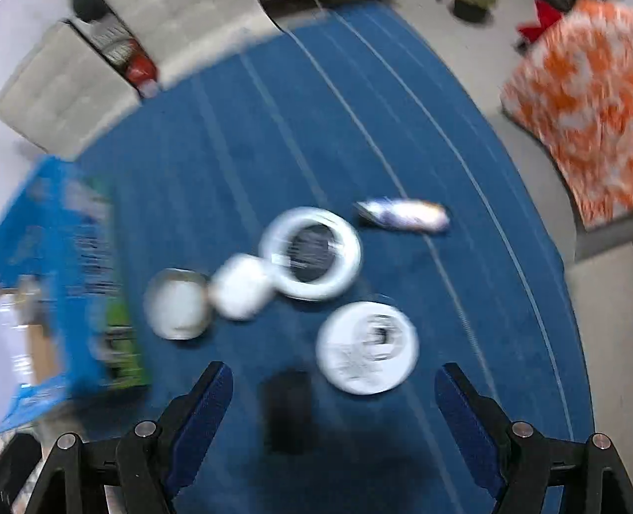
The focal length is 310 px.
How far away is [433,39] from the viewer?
3.531 ft

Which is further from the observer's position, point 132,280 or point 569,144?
point 569,144

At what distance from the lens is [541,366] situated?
19.9 cm

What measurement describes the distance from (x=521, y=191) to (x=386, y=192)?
128 mm

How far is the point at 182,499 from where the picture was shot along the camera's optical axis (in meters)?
0.222

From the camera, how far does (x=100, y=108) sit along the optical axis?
0.721 metres

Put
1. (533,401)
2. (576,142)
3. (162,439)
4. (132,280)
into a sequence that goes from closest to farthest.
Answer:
(162,439), (533,401), (132,280), (576,142)

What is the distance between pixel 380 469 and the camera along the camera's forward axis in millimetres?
207

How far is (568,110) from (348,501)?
28.86 inches

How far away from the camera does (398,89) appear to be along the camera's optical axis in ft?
0.860

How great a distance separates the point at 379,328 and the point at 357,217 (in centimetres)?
9.2

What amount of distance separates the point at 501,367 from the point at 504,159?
0.615 feet

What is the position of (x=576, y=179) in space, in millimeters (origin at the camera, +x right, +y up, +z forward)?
(564, 188, 473)

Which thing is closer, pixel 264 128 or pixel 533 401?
pixel 533 401

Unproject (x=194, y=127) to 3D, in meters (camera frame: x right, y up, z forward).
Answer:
(-0.134, 0.143, 0.294)

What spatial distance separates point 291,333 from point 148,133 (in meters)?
0.290

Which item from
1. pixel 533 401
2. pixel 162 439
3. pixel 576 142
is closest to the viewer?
pixel 162 439

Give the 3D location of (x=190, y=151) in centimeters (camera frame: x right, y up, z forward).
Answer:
(-13.3, 11.3, 28.9)

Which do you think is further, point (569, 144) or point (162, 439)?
point (569, 144)

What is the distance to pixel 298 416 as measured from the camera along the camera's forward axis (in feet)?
0.742

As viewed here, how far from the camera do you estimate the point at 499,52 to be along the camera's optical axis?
998mm

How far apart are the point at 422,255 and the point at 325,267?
77 millimetres

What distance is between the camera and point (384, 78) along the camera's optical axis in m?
0.267
